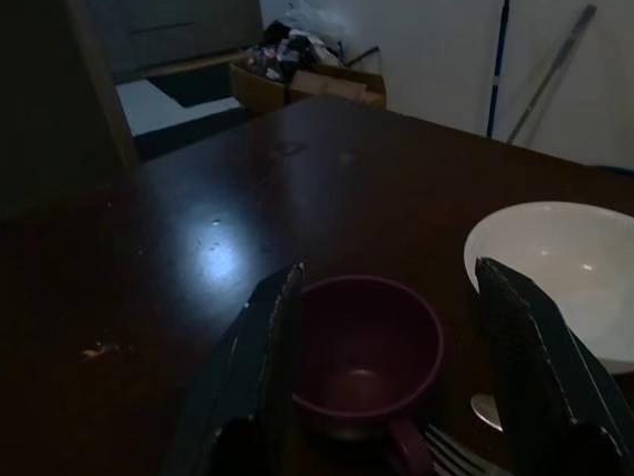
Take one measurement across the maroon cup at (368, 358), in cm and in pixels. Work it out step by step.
True size ≈ 9.7 cm
Edge pixels: (360, 439), (377, 276)
Size in the image = √((377 − 360)² + (439 − 276)²) = 164 px
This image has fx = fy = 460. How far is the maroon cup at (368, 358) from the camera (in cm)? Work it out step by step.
Depth = focal length × true size / size in the image = 460 × 9.7 / 164 = 27.2 cm
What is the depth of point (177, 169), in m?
0.560
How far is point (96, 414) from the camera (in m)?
0.283
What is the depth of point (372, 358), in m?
0.292
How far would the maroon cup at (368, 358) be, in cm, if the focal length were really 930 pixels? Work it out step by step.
Depth = focal length × true size / size in the image = 930 × 9.7 / 164 = 55.0 cm
